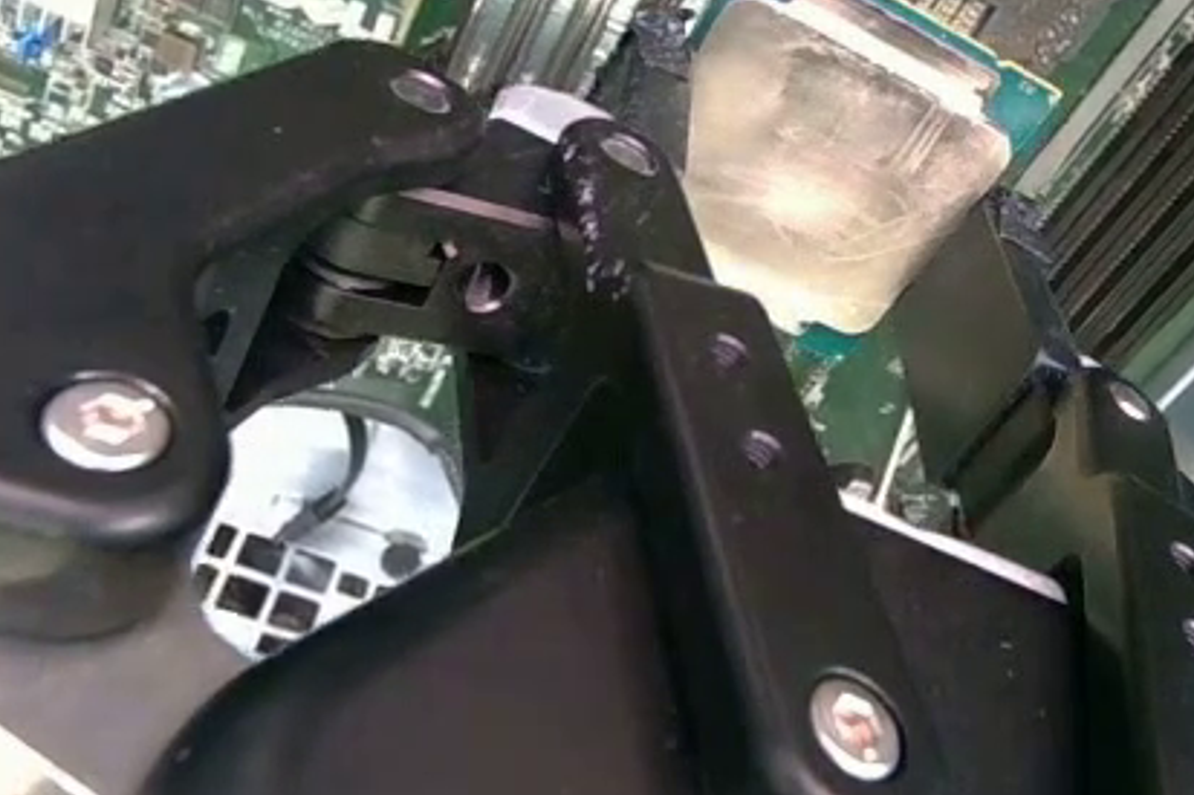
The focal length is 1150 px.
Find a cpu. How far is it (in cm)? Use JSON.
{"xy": [839, 140], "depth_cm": 14.4}
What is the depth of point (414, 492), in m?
0.302
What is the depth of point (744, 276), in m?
0.157
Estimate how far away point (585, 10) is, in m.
0.209
